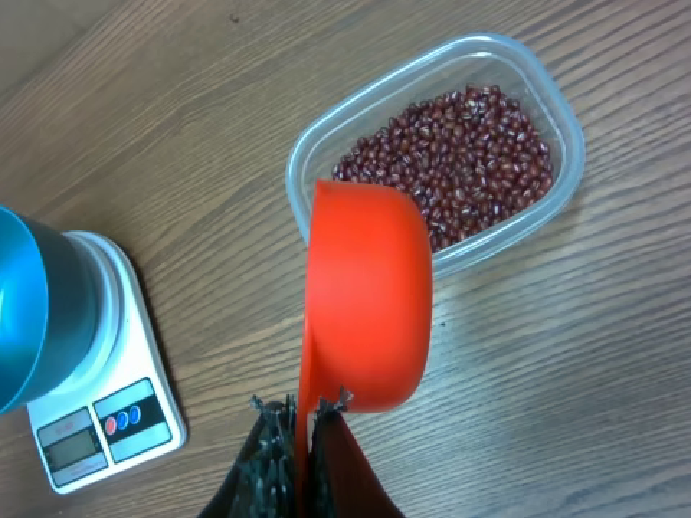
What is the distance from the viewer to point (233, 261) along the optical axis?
0.383 m

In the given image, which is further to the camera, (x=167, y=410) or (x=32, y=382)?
(x=167, y=410)

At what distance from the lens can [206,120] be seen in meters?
0.408

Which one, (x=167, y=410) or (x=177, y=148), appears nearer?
(x=167, y=410)

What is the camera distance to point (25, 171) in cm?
48.1

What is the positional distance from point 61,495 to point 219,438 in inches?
7.37

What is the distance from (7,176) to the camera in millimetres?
489

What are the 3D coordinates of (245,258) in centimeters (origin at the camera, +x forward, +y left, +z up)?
(37.9, 8.2, 0.1)

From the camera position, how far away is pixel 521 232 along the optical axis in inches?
9.91

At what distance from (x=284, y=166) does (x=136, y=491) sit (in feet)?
1.003

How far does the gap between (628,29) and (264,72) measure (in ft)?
0.867

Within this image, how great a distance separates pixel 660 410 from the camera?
0.920 ft

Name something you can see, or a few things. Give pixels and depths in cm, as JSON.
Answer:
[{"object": "orange scoop", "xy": [369, 294], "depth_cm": 9.1}]

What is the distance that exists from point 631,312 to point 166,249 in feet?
1.156

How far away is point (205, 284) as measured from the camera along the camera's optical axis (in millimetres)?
389

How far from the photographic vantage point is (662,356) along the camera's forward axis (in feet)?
0.928

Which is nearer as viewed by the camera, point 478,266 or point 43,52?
point 478,266

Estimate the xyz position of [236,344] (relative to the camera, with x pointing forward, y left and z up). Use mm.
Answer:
(373, 88, -69)
